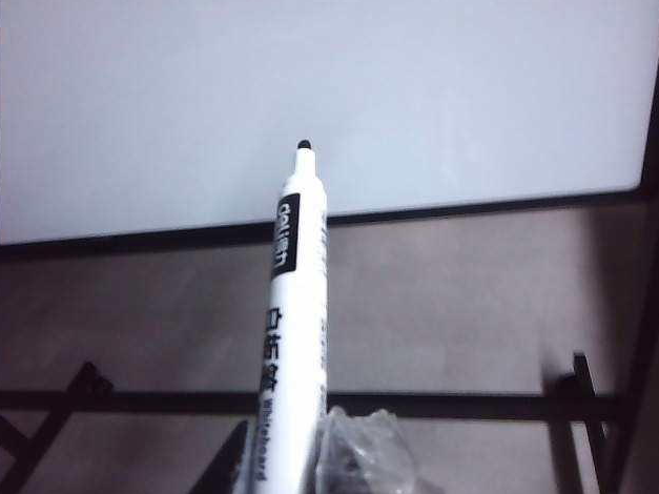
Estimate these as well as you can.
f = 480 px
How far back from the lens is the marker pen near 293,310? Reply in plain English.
10.5 cm.
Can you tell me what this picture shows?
A white Deli marker with a black tip points up toward a blank, dark-framed whiteboard, with dark bars and some clear crinkled plastic below.
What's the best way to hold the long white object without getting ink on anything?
Grip the barrel, away from the tip.
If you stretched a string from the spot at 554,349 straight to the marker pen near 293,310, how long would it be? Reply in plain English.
Just about 112.6 cm.
